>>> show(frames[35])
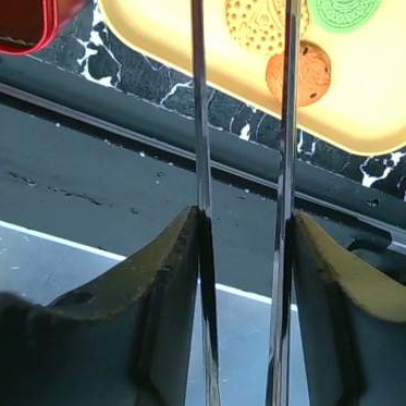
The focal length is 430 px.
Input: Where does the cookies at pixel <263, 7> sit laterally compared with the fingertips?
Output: Right 0.9cm
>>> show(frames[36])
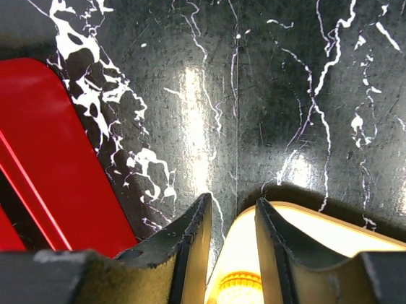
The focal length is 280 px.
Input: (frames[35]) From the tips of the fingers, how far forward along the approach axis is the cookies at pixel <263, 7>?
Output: About 13.6cm
